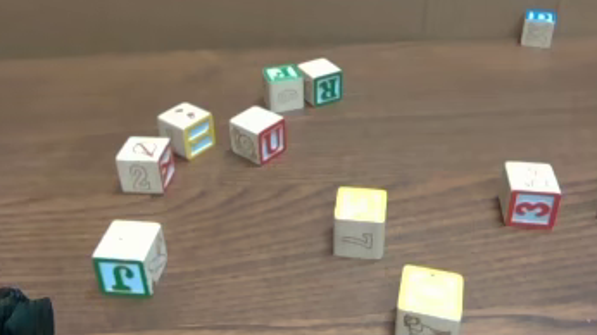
<question>Not the length, the width: how wide is the white turtle-pictured cube located at (130, 252)?</question>
<answer>1.6 in</answer>
<question>What is the Euclidean distance between the yellow-faced cube located at (430, 296) and the white turtle-pictured cube located at (130, 252)?</question>
<answer>6.3 in</answer>
<question>How far from the camera would you say the yellow-faced cube located at (430, 296) is?</question>
<answer>10.8 in</answer>
